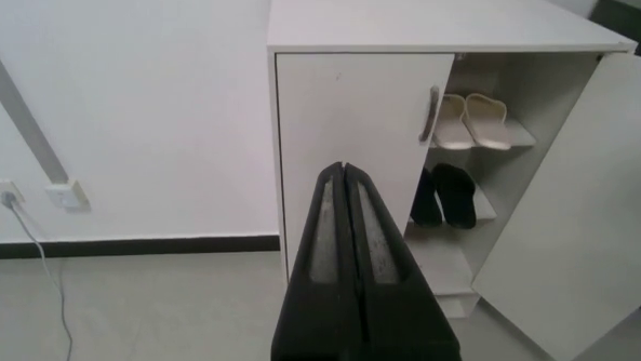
The range from the camera to the point at (427,236) is 115.5 centimeters.
In camera coordinates, the point at (326,95) has a depth of 56.9 centimeters.
The point at (621,212) has a depth from the camera of 64.8 centimeters.
From where the picture was taken, the point at (71,198) is about 103.4 centimeters away.
The depth gap between the point at (374,37) and the farther point at (67,289) is 60.5 centimeters.
Relative to the camera, the point at (547,15) sits at a depth of 67.1 centimeters.
